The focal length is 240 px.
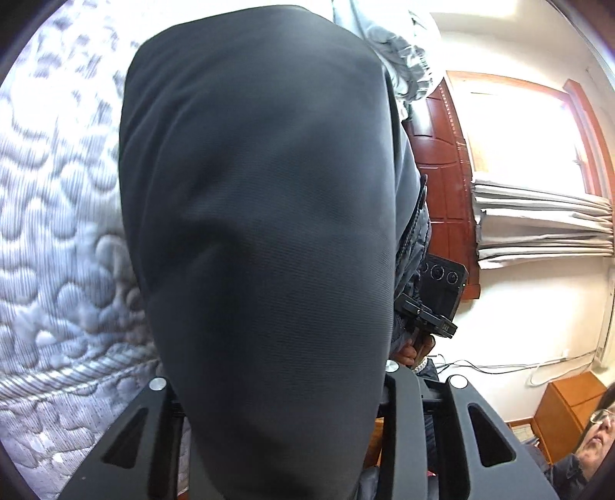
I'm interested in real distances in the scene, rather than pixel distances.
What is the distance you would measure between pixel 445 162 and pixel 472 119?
1.659 feet

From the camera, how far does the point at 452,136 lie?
1190 millimetres

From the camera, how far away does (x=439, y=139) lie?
3.983 feet

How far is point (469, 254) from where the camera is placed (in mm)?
1219

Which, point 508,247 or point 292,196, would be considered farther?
point 508,247

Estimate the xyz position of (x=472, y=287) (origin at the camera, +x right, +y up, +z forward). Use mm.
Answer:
(1049, -166, 1214)

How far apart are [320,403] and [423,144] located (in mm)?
1607

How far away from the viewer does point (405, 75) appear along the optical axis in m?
0.79

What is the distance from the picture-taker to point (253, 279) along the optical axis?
57 millimetres

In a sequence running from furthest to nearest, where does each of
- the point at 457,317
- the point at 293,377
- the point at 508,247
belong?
the point at 457,317
the point at 508,247
the point at 293,377

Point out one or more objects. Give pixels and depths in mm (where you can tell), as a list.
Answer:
- curtain [538, 219]
- wooden cabinet [569, 408]
- quilted mattress [58, 192]
- wooden door [442, 154]: 1219 mm

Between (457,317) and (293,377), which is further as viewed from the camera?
(457,317)

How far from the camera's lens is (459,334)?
127.3 cm

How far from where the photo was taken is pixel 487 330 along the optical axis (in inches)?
47.43

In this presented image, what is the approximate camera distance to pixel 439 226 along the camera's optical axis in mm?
1264

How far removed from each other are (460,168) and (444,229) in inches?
17.29

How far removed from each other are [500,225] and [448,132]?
70.2cm

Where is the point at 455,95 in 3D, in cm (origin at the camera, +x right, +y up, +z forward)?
(110.1, 123.4, 115.6)
